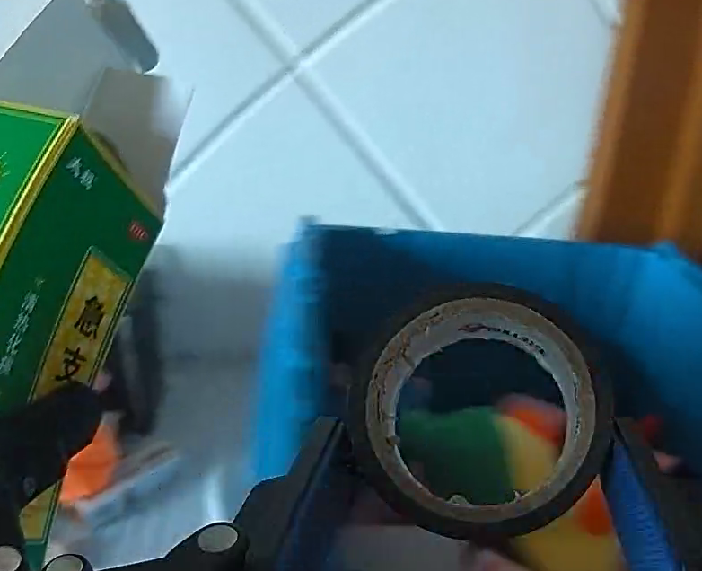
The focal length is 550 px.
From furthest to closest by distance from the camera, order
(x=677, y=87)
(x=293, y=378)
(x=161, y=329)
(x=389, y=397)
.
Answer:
1. (x=161, y=329)
2. (x=677, y=87)
3. (x=293, y=378)
4. (x=389, y=397)

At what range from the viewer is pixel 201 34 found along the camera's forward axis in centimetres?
64.9

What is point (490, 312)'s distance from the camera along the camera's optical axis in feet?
0.38

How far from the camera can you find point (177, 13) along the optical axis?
24.90 inches

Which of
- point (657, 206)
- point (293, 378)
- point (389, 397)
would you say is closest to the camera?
point (389, 397)

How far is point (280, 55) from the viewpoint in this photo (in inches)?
26.58

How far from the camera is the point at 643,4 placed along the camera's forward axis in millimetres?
583

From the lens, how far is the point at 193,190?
0.73 m

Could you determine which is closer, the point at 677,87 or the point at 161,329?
the point at 677,87

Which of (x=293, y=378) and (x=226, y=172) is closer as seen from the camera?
(x=293, y=378)

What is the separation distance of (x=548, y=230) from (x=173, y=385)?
24.28 inches

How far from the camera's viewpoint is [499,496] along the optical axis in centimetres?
33.8

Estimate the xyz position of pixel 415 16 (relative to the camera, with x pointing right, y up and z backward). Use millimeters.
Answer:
(71, 357, -673)

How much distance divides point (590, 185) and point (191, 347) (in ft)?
2.10

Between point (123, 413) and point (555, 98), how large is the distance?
73.1cm

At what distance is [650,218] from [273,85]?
568mm

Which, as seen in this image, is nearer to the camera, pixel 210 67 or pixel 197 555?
pixel 197 555

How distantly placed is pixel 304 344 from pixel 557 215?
63.7 centimetres

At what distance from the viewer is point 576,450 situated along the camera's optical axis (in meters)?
0.10

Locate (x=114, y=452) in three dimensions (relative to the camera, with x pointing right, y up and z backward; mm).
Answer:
(-274, -182, -565)

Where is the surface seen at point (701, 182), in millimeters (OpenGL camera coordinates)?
(490, 150, -662)

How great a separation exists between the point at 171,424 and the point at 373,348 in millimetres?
636

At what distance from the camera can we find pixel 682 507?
7.3 centimetres
